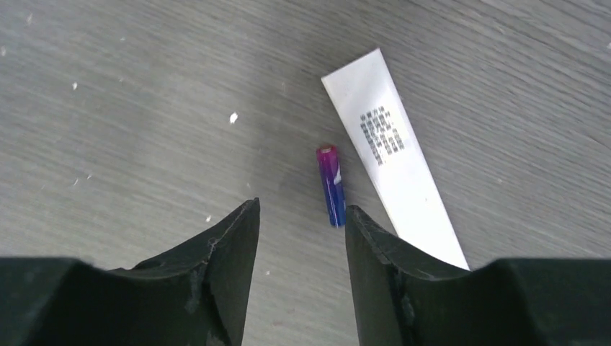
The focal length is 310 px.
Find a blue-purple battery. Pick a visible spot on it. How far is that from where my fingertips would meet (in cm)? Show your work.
Where the fingertips would meet: at (300, 209), depth ≈ 14.9 cm
Blue-purple battery: at (327, 158), depth ≈ 15.5 cm
Ahead = object depth − fingertip depth = 15.5 − 14.9 = 0.6 cm
Right of the fingertips ≈ 1.3 cm
Down from the fingertips ≈ -2.4 cm
Straight-line distance = √(ahead² + right² + down²) = √(0.6² + 1.3² + (-2.4)²) = 2.8 cm
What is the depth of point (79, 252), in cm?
19.5
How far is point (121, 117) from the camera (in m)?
0.160
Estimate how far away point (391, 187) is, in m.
0.164
